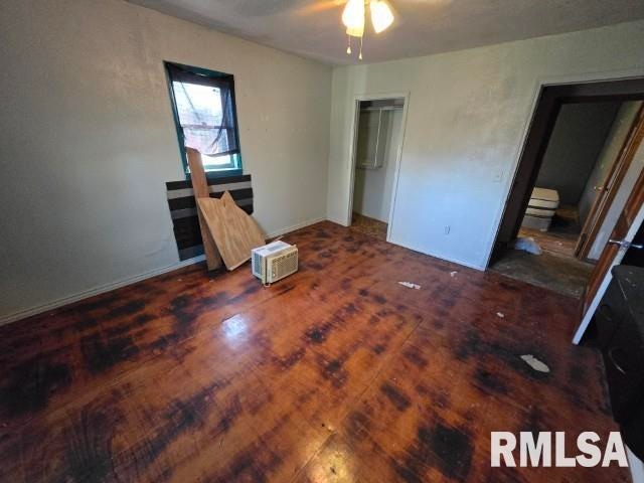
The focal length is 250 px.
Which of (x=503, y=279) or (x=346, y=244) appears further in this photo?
(x=346, y=244)

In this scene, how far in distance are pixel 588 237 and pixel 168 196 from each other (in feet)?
17.0

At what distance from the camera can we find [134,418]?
1.38m

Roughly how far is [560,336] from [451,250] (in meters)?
1.42

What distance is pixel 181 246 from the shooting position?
282 cm

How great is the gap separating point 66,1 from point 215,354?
2.69 metres

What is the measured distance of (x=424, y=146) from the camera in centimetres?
319

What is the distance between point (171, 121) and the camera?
95.9 inches

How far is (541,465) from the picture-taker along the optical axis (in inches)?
49.1

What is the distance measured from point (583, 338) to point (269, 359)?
7.93ft

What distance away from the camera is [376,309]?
234cm

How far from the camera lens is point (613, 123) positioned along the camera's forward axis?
490 centimetres

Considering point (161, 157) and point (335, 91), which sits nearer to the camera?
point (161, 157)

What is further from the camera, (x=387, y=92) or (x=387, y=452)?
(x=387, y=92)

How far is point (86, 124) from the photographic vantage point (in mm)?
2018

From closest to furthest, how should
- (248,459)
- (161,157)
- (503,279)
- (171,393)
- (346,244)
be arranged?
(248,459) < (171,393) < (161,157) < (503,279) < (346,244)

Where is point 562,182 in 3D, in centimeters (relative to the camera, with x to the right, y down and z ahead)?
(542, -132, 571)

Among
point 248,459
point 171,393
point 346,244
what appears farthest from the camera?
point 346,244

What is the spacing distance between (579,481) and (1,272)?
12.4 ft

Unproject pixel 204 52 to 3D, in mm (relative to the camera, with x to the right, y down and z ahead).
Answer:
(-1155, -1859, 2500)

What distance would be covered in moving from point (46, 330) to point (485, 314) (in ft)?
11.9

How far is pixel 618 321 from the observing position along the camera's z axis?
1.38 meters

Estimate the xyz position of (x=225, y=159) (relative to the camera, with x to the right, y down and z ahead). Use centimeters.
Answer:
(-114, -97, 301)
